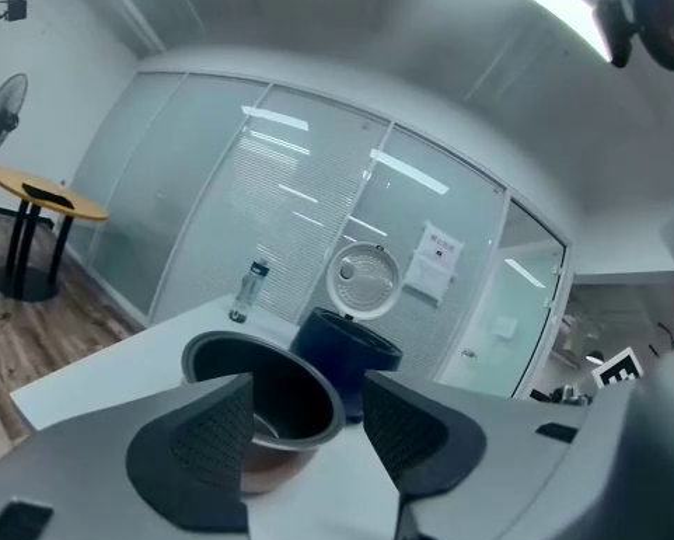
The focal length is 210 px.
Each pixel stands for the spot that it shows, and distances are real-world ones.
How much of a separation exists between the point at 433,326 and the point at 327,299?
779 millimetres

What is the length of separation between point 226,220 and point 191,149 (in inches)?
29.94

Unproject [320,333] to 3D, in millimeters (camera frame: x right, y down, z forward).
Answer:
(-37, 145, 475)

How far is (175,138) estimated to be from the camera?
135.3cm

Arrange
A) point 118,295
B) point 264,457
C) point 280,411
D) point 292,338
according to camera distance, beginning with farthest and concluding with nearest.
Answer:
1. point 118,295
2. point 292,338
3. point 280,411
4. point 264,457

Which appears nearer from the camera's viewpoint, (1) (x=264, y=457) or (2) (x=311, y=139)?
(1) (x=264, y=457)

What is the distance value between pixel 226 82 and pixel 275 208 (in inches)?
55.57

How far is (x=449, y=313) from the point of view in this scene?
1.445 meters

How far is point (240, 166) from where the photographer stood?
1.386 metres

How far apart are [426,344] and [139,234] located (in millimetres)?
2421

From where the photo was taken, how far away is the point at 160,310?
52.24 inches

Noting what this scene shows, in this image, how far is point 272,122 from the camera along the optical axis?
141.1cm

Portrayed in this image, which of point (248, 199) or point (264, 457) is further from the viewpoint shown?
point (248, 199)

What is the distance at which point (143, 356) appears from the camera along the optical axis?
0.304 meters

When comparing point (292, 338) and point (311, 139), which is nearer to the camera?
point (292, 338)

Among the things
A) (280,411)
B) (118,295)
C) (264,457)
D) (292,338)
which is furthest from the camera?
(118,295)

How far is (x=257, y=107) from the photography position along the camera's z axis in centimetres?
140.5

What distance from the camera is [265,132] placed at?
1405 mm

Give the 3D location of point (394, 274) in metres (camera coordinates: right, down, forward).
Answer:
(0.202, 0.015, 0.745)

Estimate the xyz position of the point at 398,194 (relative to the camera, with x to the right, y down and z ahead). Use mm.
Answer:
(441, -531, 1444)

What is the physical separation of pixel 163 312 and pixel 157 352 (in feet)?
4.582

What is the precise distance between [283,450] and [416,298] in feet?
4.602

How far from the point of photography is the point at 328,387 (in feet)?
1.067
